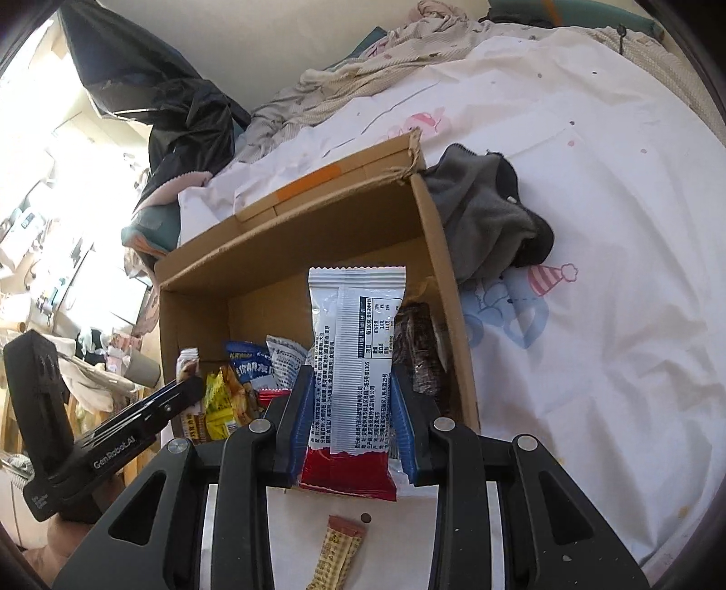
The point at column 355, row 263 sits 26.6 centimetres from the camera.
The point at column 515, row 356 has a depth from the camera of 20.1 centimetres.
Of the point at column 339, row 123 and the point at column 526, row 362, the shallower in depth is the point at column 526, row 362.
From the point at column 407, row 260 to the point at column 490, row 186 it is 11.8 centimetres.
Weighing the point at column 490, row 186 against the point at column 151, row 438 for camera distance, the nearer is the point at column 151, row 438.
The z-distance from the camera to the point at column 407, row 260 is 24.4 centimetres.
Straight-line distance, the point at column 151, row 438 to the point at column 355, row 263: 22.5 centimetres.
